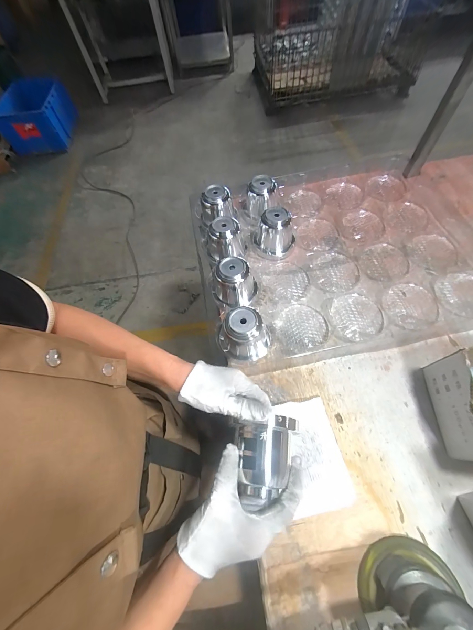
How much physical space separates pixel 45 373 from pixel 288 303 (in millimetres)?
388

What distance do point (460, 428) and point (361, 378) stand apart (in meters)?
0.13

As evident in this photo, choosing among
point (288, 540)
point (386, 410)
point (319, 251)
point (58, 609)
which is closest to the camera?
point (58, 609)

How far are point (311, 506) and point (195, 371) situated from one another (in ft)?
0.82

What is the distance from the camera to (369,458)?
36.2cm

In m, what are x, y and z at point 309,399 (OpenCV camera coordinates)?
(0.118, 0.136, 0.398)

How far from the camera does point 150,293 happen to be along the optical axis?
138.2cm

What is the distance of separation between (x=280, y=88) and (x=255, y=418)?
2.70 meters

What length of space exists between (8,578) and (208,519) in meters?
0.16

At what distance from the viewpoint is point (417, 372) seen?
414 mm

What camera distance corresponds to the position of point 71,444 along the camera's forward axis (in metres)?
0.20

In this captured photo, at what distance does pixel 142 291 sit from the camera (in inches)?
54.73

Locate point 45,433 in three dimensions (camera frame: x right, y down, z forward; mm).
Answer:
(-142, 88, 186)

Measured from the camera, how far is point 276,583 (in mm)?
312

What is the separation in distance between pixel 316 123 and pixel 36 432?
2635mm

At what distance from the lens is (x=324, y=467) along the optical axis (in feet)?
1.18

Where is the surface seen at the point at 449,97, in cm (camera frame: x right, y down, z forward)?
(44.4, -45.4, 50.8)

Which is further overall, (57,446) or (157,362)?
(157,362)

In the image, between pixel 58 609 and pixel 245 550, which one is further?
pixel 245 550

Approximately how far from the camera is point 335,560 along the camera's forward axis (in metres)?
0.32

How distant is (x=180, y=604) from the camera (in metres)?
0.24

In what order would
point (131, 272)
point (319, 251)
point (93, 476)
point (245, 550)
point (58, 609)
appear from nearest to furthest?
point (58, 609)
point (93, 476)
point (245, 550)
point (319, 251)
point (131, 272)
